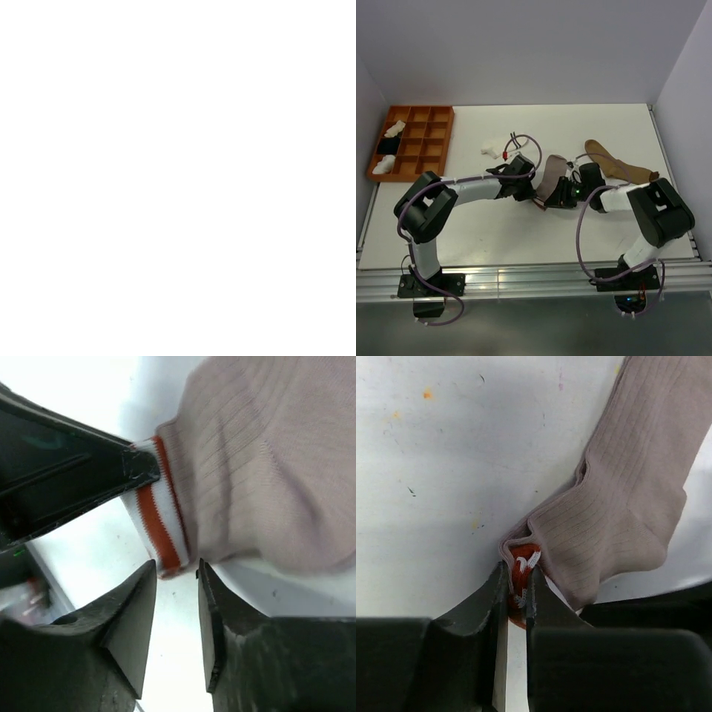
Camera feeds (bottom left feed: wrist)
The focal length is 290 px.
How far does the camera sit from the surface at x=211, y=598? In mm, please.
94 mm
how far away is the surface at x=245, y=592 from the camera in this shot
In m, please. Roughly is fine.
0.15 m
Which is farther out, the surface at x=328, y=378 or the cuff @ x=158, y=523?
the cuff @ x=158, y=523
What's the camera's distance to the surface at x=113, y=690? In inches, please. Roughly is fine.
3 in
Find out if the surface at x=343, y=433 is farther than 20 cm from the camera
no
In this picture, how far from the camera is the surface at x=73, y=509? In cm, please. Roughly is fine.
15 cm
